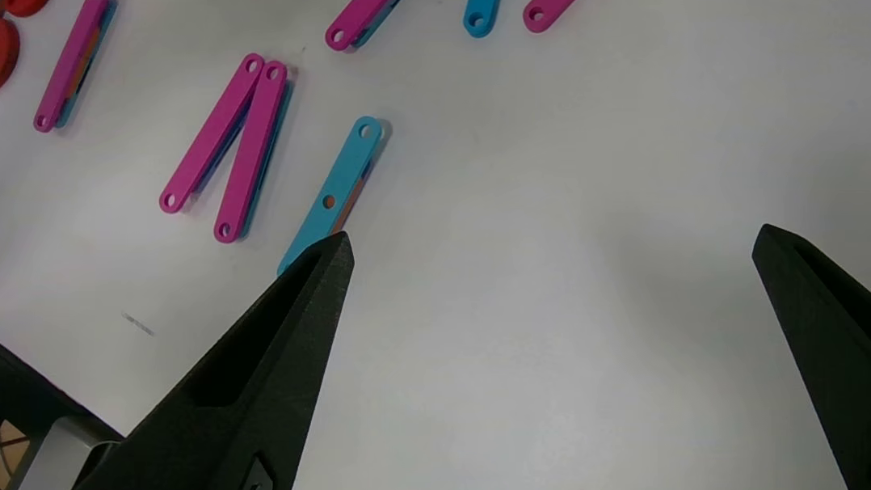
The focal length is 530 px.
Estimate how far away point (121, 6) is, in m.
0.429
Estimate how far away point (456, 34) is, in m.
0.334
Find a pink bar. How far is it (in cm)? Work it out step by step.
Location: (227, 112)
Edge pixels: (166, 212), (260, 57)
Size in pixels = √((260 − 166)² + (212 − 57)²) = 181 px
Actual size ≈ 12.8 cm
Distance = focal length × actual size ÷ size in pixels = 530 × 12.8 ÷ 181 = 37.5 cm
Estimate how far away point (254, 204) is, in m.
0.362
